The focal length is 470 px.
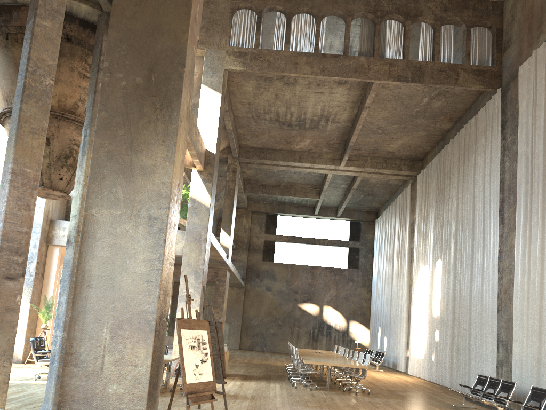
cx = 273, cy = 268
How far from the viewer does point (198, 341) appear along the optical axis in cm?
608

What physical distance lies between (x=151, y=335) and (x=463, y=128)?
1380 cm

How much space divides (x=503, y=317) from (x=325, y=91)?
29.2 ft

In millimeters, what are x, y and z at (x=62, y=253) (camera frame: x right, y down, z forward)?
(-6447, -463, 14362)

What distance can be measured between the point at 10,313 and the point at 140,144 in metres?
2.58

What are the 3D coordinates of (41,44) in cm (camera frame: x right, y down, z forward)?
(-273, -265, 554)

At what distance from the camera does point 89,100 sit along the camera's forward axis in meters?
7.45

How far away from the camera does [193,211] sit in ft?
42.7

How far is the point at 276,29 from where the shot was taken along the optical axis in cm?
1406

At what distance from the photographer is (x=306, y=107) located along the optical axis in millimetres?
16643

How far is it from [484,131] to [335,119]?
217 inches

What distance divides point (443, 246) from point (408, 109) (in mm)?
4927

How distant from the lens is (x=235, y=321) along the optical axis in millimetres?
28978

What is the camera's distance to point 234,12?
552 inches

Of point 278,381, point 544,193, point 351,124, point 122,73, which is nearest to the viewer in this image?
point 122,73

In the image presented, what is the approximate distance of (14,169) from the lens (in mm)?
5294

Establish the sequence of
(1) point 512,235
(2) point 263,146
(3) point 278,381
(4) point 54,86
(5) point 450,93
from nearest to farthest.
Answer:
1. (4) point 54,86
2. (1) point 512,235
3. (3) point 278,381
4. (5) point 450,93
5. (2) point 263,146

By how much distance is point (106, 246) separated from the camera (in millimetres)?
5931

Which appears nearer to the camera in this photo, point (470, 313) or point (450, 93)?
point (470, 313)

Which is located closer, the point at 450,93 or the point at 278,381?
the point at 278,381

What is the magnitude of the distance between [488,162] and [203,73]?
28.2 feet

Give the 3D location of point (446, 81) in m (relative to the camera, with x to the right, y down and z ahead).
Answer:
(4.99, -5.35, 13.46)

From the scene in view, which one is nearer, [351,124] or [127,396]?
[127,396]
